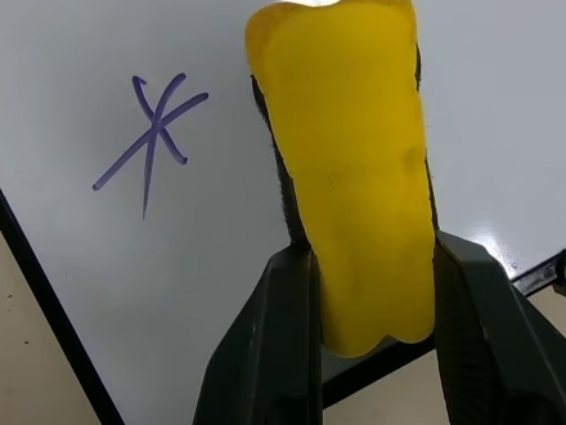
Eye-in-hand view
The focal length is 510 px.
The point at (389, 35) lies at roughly 88 millimeters from the camera.
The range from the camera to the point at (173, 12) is 130 millimeters.
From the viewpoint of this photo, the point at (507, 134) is 121 millimeters away.
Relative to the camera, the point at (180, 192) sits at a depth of 132 millimeters.
